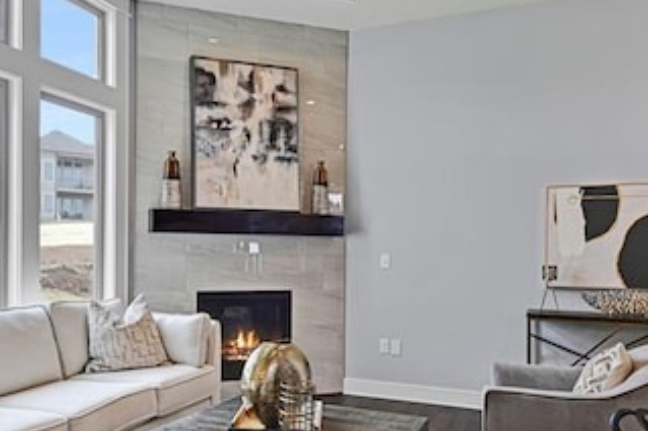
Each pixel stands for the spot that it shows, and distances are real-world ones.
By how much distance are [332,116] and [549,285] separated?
2170 mm

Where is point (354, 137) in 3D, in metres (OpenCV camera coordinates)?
(0.24, -0.64, 5.64)

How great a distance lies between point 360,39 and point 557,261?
2.38m

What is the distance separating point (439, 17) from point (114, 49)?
2.53 metres

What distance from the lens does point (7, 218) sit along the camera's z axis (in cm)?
405

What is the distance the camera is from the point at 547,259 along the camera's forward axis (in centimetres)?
501

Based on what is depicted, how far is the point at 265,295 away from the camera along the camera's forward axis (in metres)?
5.37

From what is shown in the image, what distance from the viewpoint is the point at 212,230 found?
5.08m

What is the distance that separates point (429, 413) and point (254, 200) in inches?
83.1

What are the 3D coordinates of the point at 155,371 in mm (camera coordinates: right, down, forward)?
(-974, 897, 3700)

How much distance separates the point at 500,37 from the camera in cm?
527

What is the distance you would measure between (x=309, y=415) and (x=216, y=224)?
2.76 metres

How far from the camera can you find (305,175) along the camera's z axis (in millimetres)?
5565

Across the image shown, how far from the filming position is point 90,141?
482 cm

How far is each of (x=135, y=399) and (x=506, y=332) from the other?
9.80ft

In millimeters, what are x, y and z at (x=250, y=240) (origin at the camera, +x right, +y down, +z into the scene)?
(-602, 212, 5344)

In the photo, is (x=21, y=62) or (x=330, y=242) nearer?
(x=21, y=62)

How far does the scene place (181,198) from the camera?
5126 millimetres

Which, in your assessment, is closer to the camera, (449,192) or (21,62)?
(21,62)

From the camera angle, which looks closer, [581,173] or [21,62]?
[21,62]

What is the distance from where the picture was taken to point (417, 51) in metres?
5.49
